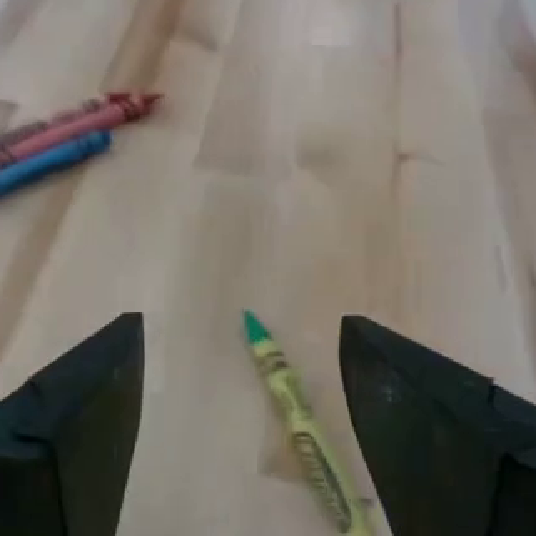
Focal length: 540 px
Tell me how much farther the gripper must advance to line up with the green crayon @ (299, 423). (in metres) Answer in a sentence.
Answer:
That'd be 0.040 meters.
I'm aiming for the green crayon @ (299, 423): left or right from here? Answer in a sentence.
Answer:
Pretty sure it's right.
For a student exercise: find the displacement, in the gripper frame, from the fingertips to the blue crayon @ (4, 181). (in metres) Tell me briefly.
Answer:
Should be 0.087 meters left, 0.005 meters up and 0.115 meters forward.
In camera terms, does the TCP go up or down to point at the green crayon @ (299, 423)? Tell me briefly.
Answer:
In the picture, down.
